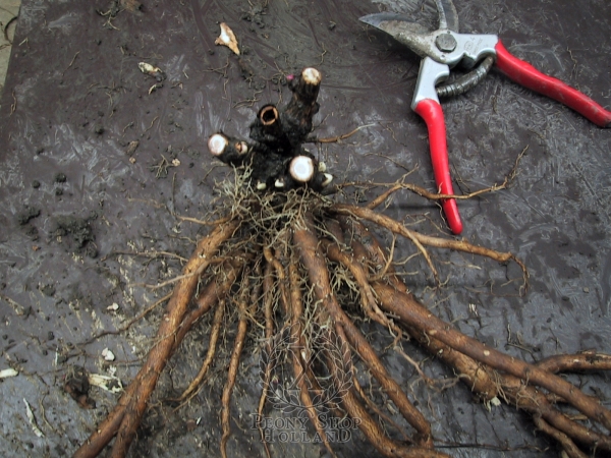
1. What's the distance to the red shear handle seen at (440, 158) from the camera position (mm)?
about 575 mm
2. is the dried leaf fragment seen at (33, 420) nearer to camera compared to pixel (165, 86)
yes
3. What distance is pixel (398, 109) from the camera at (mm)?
about 617 mm
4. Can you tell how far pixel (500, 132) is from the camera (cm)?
about 61.7 cm
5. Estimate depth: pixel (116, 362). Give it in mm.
about 525 mm
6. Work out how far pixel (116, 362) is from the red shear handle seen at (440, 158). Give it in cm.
about 31.7 cm
